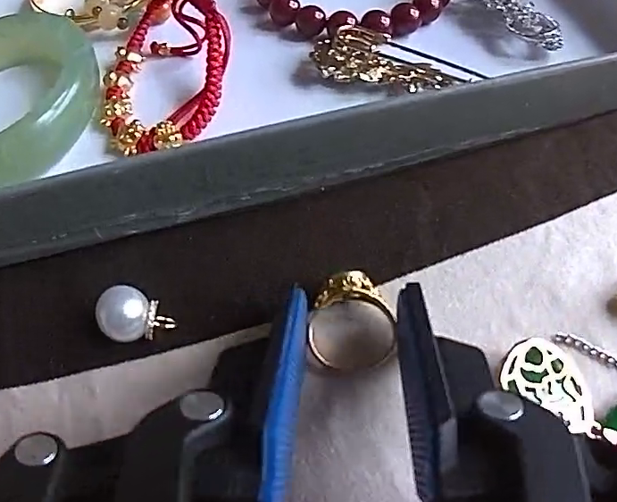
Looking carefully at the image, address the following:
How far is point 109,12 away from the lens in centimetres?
17.9

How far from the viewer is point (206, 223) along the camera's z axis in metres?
0.15

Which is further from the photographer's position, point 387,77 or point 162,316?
point 387,77

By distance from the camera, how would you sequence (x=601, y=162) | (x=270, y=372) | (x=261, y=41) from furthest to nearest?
(x=261, y=41), (x=601, y=162), (x=270, y=372)

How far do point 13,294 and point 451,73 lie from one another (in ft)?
0.50

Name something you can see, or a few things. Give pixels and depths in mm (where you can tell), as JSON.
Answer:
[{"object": "red cord bracelet", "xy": [168, 63]}, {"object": "grey tray", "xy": [266, 179], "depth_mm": 139}, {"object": "loose pearl pendant", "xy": [123, 315], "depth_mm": 124}, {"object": "gold ring", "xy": [351, 327]}]

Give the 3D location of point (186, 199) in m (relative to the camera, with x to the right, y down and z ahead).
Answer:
(-0.031, -0.012, 0.136)

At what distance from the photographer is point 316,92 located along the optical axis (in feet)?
0.56

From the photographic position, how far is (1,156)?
137 mm

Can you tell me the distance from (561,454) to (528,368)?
4.9cm

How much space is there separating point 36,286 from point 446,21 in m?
0.17

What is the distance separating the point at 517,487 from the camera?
0.221ft

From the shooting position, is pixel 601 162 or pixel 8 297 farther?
pixel 601 162

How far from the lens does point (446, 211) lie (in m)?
0.15

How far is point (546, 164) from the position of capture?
0.515ft

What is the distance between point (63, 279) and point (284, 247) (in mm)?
61

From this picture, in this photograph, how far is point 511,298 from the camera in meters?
0.14

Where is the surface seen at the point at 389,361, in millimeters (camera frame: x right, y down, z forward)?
(19, 26, 127)
